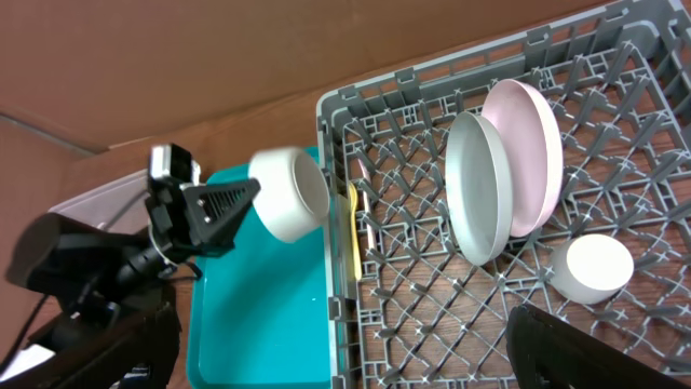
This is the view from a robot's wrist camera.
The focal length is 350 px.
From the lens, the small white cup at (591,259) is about 35.8 centimetres away.
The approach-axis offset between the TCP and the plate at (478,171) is 34.0 centimetres.
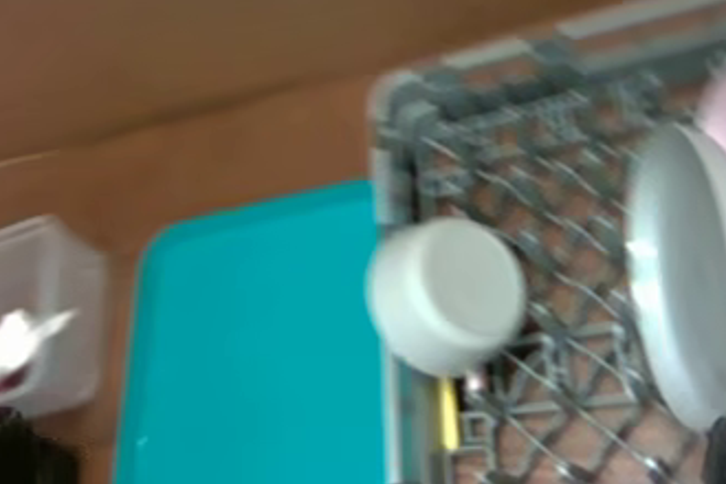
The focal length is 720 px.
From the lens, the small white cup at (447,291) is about 49.3 centimetres away.
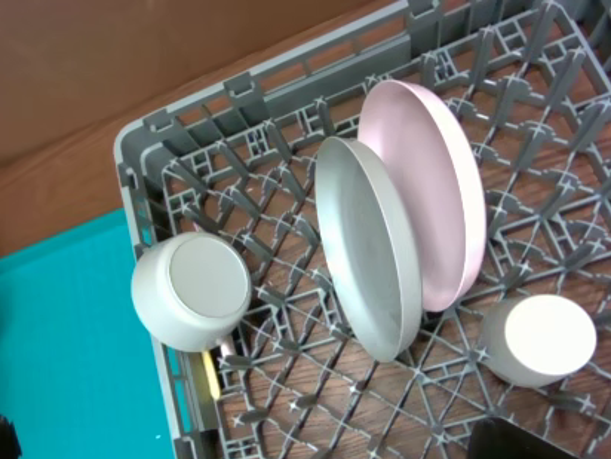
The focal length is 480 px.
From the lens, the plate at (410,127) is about 37.9 centimetres away.
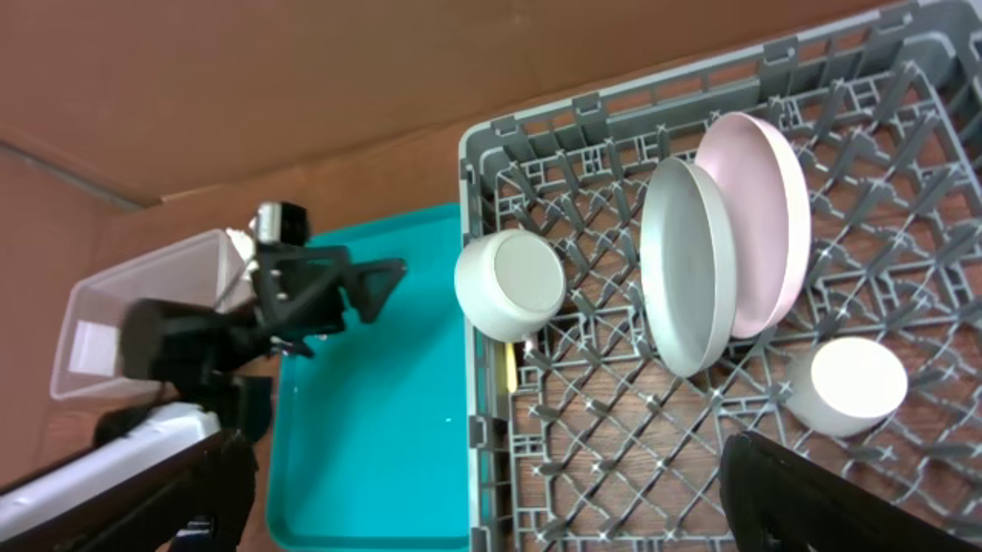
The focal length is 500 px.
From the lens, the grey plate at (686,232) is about 43.5 centimetres away.
